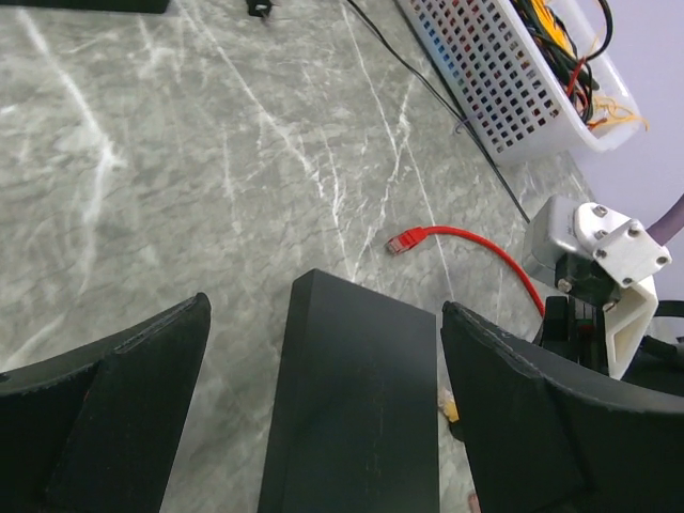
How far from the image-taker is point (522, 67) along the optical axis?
0.385m

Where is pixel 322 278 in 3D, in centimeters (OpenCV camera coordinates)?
(-1.0, 1.1, 23.9)

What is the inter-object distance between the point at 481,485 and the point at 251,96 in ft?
0.895

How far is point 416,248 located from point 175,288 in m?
0.193

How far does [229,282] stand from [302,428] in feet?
0.288

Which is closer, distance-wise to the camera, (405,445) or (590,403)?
(590,403)

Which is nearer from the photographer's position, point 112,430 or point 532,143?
point 112,430

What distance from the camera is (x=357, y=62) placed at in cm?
38.5

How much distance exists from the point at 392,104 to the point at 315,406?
0.295 m

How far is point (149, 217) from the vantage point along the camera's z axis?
0.722 feet

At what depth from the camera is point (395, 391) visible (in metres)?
0.242

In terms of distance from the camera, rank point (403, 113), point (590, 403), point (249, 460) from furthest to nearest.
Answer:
1. point (403, 113)
2. point (249, 460)
3. point (590, 403)

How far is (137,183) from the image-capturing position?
0.732 feet

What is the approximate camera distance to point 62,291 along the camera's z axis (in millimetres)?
185

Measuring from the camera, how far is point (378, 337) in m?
0.249

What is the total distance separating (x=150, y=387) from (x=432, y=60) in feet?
1.559

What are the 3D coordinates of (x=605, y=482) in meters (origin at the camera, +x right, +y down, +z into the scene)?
(0.039, 0.032, 0.060)

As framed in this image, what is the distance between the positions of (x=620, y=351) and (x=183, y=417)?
0.183 m

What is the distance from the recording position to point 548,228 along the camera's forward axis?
18.1 cm

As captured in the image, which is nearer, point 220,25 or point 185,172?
point 185,172

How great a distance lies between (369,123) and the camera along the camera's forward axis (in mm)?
362

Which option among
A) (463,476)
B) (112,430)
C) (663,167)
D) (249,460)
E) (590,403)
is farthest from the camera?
(663,167)

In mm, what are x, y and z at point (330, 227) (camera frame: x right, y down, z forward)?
(-7, -22, 293)

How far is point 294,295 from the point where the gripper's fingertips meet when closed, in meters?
0.100

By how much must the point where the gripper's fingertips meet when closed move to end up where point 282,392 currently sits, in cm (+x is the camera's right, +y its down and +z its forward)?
(-2.4, 5.2, 6.8)

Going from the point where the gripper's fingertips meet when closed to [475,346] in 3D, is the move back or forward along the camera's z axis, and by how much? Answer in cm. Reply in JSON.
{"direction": "back", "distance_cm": 3.7}

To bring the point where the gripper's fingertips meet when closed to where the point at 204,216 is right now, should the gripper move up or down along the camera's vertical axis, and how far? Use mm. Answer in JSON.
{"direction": "up", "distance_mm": 42}
